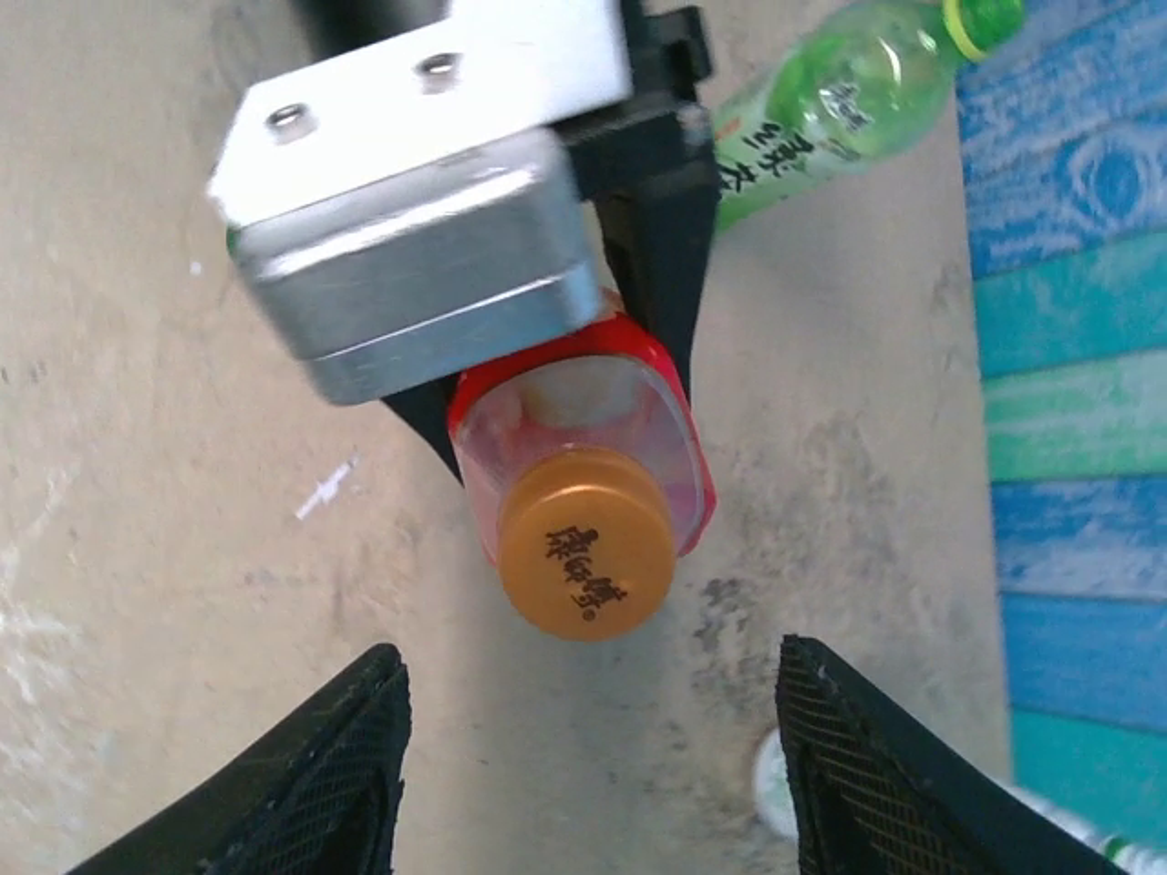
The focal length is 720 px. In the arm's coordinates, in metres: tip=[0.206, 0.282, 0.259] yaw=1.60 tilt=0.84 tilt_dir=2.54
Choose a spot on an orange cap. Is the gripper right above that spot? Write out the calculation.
Orange cap: pixel (586, 529)
Going straight down, the gripper lands at: (272, 592)
Gap right in the image: about 0.013 m
Gap up in the image: about 0.021 m
Image right, in the arm's axes = (cos(yaw), sin(yaw)) = (cos(1.60), sin(1.60)) = (-0.029, 1.000)
Image up, in the arm's axes = (-sin(yaw), cos(yaw)) = (-1.000, -0.029)
Move = gap right * image right + gap up * image up = 0.013 * (-0.029, 1.000) + 0.021 * (-1.000, -0.029) = (-0.021, 0.012) m
New position = tip + move = (0.206, 0.282) + (-0.021, 0.012) = (0.185, 0.294) m
Length of the move = sqrt((-0.021)^2 + 0.012^2) = 0.024 m
Lined up (within 0.02 m)? 0.024 >= 0.02, so no
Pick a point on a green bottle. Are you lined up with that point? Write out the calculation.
Green bottle: pixel (861, 90)
Going straight down, the gripper lands at: (272, 592)
Gap right in the image: about 0.188 m
Gap up in the image: about 0.207 m
Image right, in the arm's axes = (cos(yaw), sin(yaw)) = (cos(1.60), sin(1.60)) = (-0.029, 1.000)
Image up, in the arm's axes = (-sin(yaw), cos(yaw)) = (-1.000, -0.029)
Move = gap right * image right + gap up * image up = 0.188 * (-0.029, 1.000) + 0.207 * (-1.000, -0.029) = (-0.212, 0.182) m
New position = tip + move = (0.206, 0.282) + (-0.212, 0.182) = (-0.006, 0.464) m
Length of the move = sqrt((-0.212)^2 + 0.182^2) = 0.279 m
Lined up (within 0.02 m)? 0.279 >= 0.02, so no
